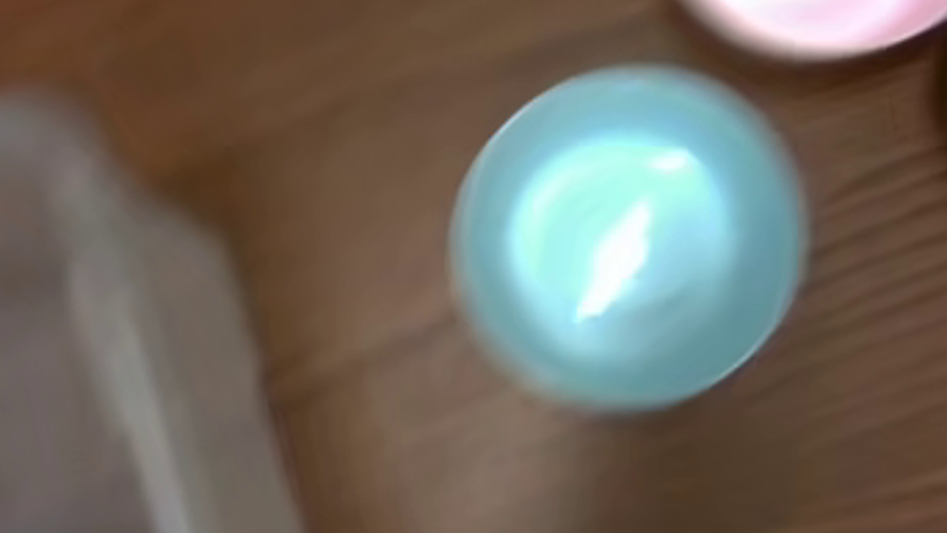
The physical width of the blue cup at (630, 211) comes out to 13.6 cm.
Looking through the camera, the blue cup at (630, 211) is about 36.1 cm away.
